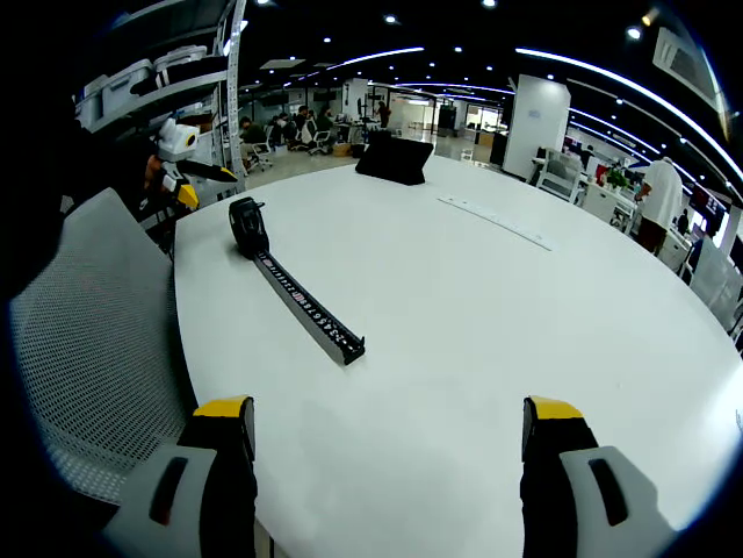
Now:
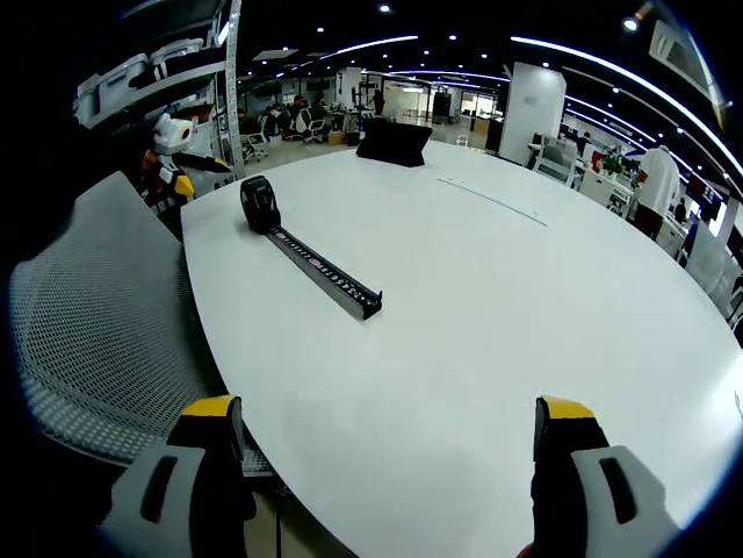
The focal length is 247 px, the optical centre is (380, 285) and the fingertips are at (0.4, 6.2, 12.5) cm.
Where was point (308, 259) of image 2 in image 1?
[291, 293]
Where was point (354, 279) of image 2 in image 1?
[337, 319]
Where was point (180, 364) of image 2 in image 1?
[161, 399]
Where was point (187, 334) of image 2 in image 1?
[170, 365]
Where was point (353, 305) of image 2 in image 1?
[335, 349]
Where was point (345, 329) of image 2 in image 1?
[325, 374]
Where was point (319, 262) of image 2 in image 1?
[303, 296]
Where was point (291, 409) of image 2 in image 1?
[276, 445]
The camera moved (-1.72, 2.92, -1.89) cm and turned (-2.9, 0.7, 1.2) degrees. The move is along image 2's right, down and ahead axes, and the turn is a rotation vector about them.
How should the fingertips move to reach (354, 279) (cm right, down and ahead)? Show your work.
Same point in image 1: (337, 319)
Lens distortion: small
With the camera's turn undone = (337, 319) rotated by (2.9, -0.7, -1.2) degrees = (335, 307)
Disparity in y = 307 − 279 = 28 px
Pixels from centre = 307 − 285 = 22 px
Depth = (focal length × move down − pixels from centre × move ahead) / disparity = (247 × 2.92 − 22 × (-1.89)) / 28 = (721.24 − (-41.58)) / 28 = 762.82 / 28 = 27.2 cm
Right of the camera = (x − centre x) × depth / focal length = (354 − 380) × 27.2 / 247 = -2.9 cm
Down from the camera = (y − centre y) × depth / focal length = (279 − 285) × 27.2 / 247 = -0.7 cm
Offset = (right, down, depth) − fingertips = (-2.9, -0.7, 27.2) − (0.4, 6.2, 12.5) = (-3.3, -6.9, 14.7) cm
Would closing now pinch that exact spot? no
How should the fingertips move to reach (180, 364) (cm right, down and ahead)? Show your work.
Same point in image 1: (161, 399)
Lens distortion: too large to triangulate
Estimated depth ≈ 17.3 cm
Right of the camera ≈ -19.5 cm
Down from the camera ≈ 7.7 cm
Offset = (right, down, depth) − fingertips = (-19.5, 7.7, 17.3) − (0.4, 6.2, 12.5) = (-19.9, 1.5, 4.8) cm
Would closing now pinch that exact spot? no
